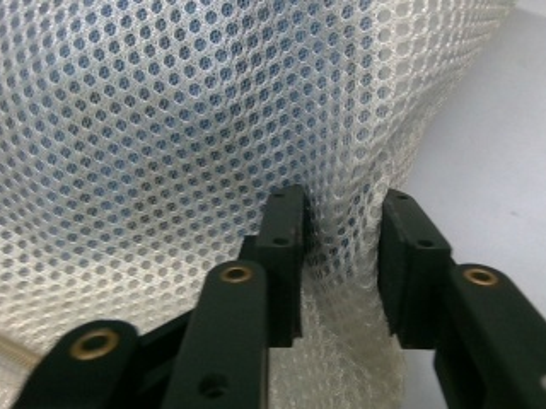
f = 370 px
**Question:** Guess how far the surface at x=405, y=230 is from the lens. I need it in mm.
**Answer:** 77 millimetres, roughly.

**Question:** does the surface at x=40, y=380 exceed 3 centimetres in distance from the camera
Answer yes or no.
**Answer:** Yes.

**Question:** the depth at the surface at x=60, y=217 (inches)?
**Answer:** Approximately 6 inches.

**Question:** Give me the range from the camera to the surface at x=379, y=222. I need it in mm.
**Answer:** Roughly 92 millimetres.

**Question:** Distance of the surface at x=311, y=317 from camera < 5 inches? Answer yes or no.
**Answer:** Yes.

